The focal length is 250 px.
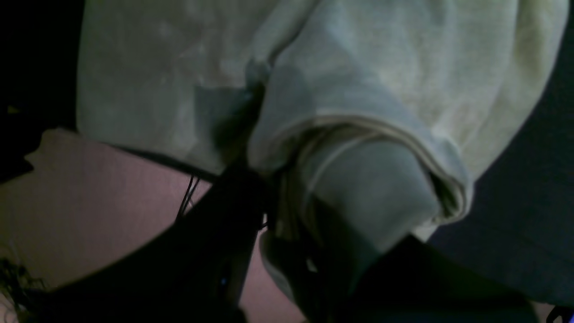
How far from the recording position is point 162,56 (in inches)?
5.86

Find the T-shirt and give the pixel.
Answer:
(358, 148)

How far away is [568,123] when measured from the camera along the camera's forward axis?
0.529 feet
